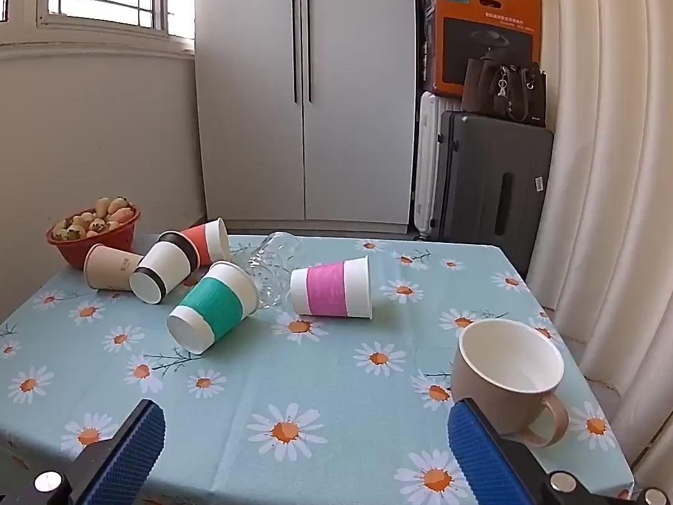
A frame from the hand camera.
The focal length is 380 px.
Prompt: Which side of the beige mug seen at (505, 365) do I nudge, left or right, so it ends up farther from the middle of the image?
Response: Left

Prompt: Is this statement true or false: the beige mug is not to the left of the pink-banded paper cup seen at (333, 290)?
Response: True

